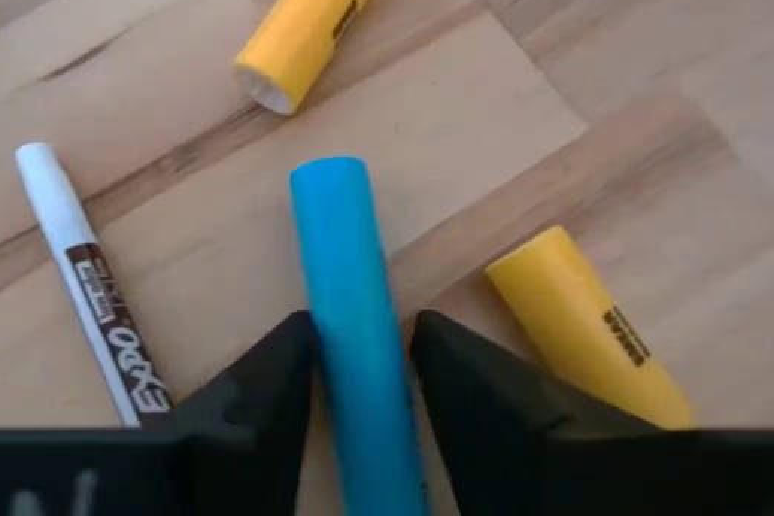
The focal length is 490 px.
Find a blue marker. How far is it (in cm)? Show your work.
Location: (342, 252)
Edges: (321, 346), (399, 332)
Apparent span = √((399 - 321)² + (346 - 332)²) = 79 px
True span ≈ 1.6 cm
Depth = focal length · true span / apparent span = 490 · 1.6 / 79 = 9.9 cm
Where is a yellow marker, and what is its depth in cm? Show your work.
Location: (282, 60)
Edges: (271, 10), (332, 50)
Apparent span = √((332 - 271)² + (50 - 10)²) = 73 px
True span ≈ 1.7 cm
Depth = focal length · true span / apparent span = 490 · 1.7 / 73 = 11.4 cm
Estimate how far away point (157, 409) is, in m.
0.104
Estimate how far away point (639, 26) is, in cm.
12.4
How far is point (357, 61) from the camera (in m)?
0.127
